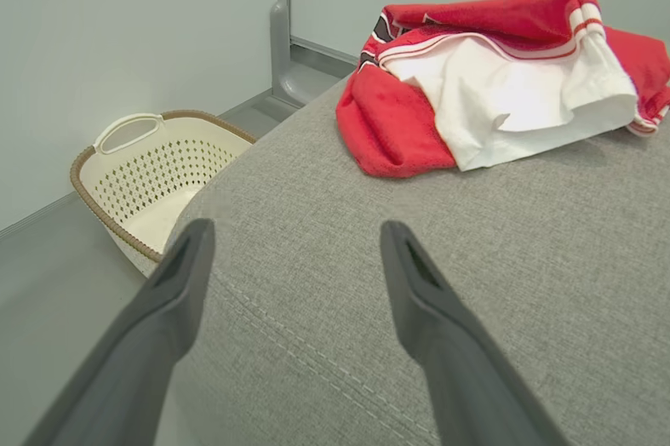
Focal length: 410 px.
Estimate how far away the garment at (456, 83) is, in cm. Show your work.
Real size ≈ 20.2 cm
Edges: (341, 98), (666, 57)
Size in the image = √((666 - 341)² + (98 - 57)²) = 328 px
Distance from the camera = focal length · real size / size in the image = 410 · 20.2 / 328 = 25.2 cm
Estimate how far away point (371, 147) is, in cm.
25.0
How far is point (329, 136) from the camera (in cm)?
28.1
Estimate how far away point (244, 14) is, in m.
0.723
